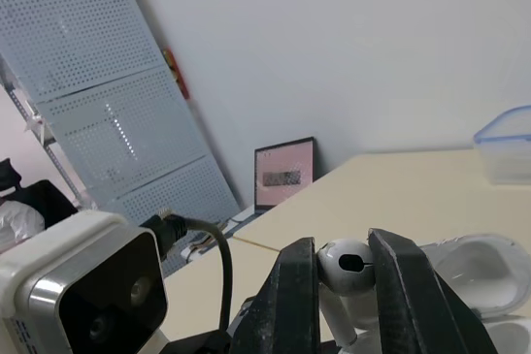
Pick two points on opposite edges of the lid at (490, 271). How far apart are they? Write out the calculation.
Real size ≈ 2.0 cm
Endpoints: (459, 238), (521, 305)
Apparent size = √((521 − 459)² + (305 − 238)²) = 91 px
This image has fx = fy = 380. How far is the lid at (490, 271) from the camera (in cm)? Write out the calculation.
Depth = focal length × real size ÷ apparent size = 380 × 2.0 ÷ 91 = 8.4 cm
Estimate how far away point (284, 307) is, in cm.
6.8
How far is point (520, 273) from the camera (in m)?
0.084
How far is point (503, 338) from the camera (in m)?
0.082
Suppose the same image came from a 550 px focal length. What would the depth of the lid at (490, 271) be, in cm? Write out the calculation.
Depth = focal length × real size ÷ apparent size = 550 × 2.0 ÷ 91 = 12.1 cm
